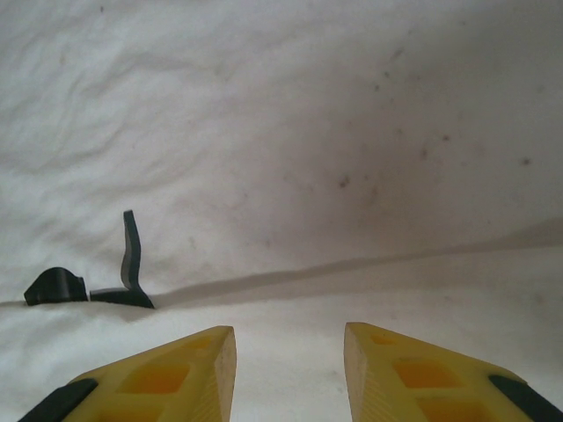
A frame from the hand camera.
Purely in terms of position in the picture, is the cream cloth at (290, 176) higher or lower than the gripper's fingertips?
higher
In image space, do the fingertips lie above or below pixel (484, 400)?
above
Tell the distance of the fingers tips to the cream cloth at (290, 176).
roughly 6.9 cm
